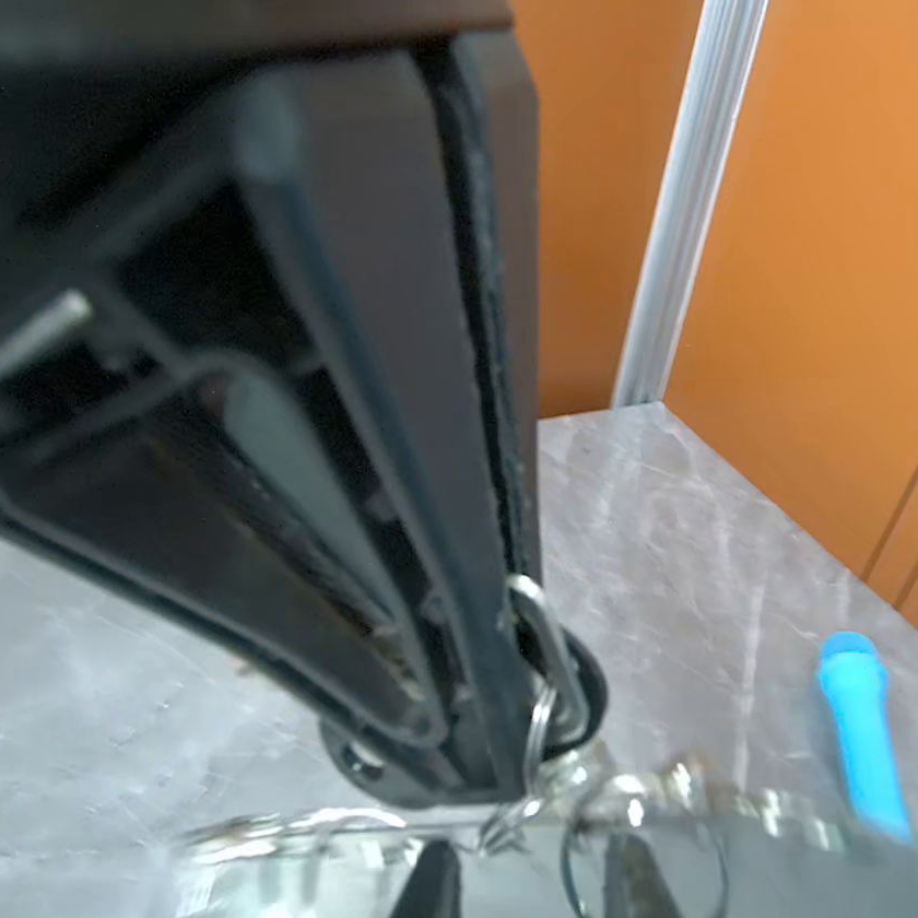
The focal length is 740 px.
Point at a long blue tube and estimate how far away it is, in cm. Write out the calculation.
Position in the image: (863, 732)
Edge pixels: (844, 632), (873, 830)
Apparent size = √((873 - 844)² + (830 - 632)²) = 200 px
Actual size ≈ 13.6 cm
Depth = focal length · actual size / apparent size = 740 · 13.6 / 200 = 50.3 cm
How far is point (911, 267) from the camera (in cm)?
61.4
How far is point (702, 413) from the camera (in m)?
0.857
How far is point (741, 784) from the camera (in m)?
0.497
